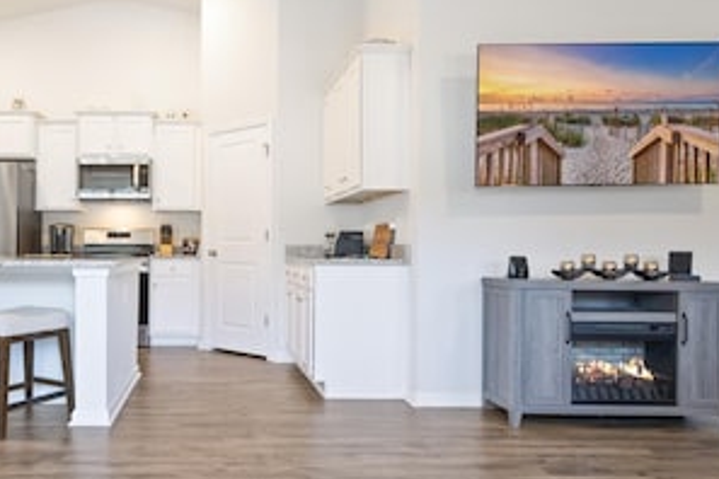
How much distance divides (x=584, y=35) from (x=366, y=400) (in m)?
2.60

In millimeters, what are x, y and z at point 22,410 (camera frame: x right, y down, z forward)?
(-1935, 990, 3668)

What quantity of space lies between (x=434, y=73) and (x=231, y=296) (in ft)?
9.35

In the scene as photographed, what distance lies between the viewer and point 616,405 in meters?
4.16

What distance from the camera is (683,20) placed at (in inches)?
187

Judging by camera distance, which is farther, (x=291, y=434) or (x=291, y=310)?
(x=291, y=310)

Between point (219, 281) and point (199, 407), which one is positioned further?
point (219, 281)

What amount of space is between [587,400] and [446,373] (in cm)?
75

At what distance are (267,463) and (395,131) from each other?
2.38 m

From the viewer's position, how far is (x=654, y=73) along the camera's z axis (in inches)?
173

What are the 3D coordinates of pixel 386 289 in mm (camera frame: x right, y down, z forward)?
(130, 315, 4521)

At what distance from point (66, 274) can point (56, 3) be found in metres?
4.28

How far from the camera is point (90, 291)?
350cm

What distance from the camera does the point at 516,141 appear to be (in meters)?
4.29

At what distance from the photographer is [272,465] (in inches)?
117

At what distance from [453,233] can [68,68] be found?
4.75 meters

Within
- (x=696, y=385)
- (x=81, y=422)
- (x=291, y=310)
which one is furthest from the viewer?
(x=291, y=310)

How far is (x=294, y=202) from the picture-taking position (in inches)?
234

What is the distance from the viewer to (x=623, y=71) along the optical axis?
4.37 metres

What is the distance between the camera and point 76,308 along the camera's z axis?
353 cm

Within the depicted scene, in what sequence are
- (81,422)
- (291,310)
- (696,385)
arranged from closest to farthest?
1. (81,422)
2. (696,385)
3. (291,310)

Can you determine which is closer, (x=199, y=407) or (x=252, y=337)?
(x=199, y=407)

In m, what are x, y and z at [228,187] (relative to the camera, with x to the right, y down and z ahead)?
(-1.22, -0.48, 6.24)
